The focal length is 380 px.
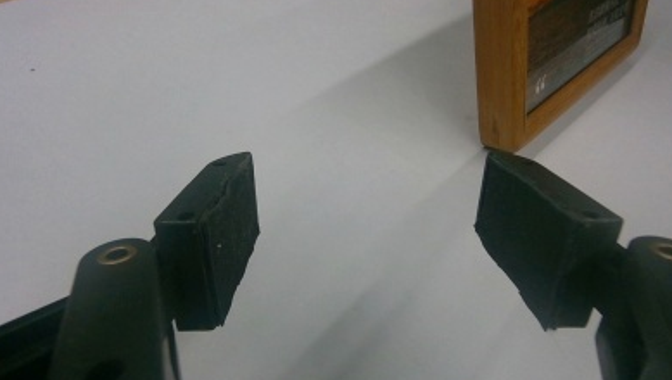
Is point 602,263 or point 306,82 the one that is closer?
point 602,263

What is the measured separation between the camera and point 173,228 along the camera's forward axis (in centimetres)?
7.2

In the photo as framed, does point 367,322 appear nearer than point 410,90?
Yes

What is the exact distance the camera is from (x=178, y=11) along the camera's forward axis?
29.0 cm

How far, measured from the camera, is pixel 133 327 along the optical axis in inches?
2.17

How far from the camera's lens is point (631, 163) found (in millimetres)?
206

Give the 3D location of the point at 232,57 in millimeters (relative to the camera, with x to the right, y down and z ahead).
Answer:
(-69, -88, 252)

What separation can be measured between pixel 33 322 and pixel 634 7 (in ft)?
1.07

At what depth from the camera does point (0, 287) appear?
143mm

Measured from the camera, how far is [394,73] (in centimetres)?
25.0

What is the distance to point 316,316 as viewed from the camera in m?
0.14

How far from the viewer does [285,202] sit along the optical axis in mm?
176

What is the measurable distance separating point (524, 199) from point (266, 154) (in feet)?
0.45

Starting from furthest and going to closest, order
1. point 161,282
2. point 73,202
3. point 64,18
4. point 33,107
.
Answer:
point 64,18, point 33,107, point 73,202, point 161,282

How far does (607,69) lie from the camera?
239 mm

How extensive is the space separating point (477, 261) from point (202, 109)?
0.17 metres

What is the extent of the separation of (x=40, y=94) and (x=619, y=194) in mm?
323

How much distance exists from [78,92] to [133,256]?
0.20m

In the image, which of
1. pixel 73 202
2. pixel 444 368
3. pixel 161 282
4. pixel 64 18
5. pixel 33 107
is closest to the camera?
pixel 161 282

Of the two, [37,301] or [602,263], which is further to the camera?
[37,301]

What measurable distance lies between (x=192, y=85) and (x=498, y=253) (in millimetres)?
203

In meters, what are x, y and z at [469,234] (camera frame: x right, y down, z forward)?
(0.061, 0.020, 0.170)

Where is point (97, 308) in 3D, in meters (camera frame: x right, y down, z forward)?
(-0.037, 0.019, 0.059)
